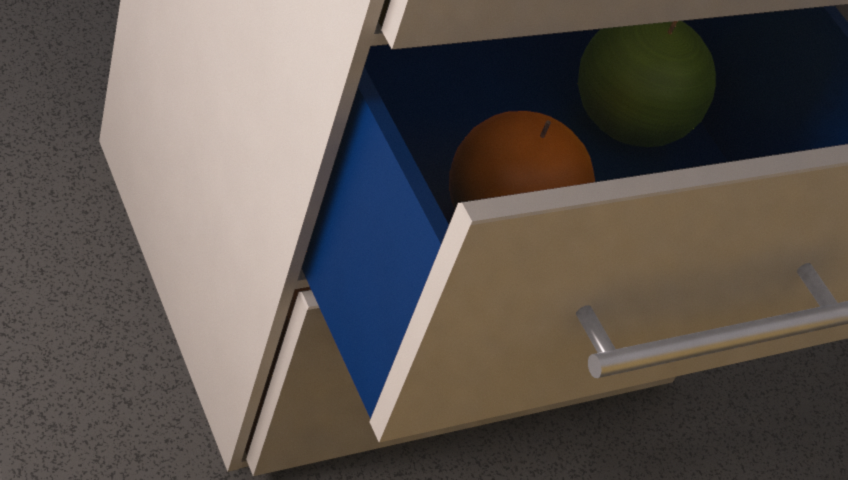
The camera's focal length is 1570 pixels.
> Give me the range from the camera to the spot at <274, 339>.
82.7 cm.
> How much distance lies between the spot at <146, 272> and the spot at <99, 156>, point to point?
10.3 cm.
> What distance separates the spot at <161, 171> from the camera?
94.7 cm.
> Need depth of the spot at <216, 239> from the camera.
87.5 cm.
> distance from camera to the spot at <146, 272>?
99.8 cm.
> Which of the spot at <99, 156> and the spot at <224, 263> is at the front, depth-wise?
The spot at <224, 263>.
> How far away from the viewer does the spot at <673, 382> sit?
105.2 cm.
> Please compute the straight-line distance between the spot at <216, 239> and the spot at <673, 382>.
34.8 cm.
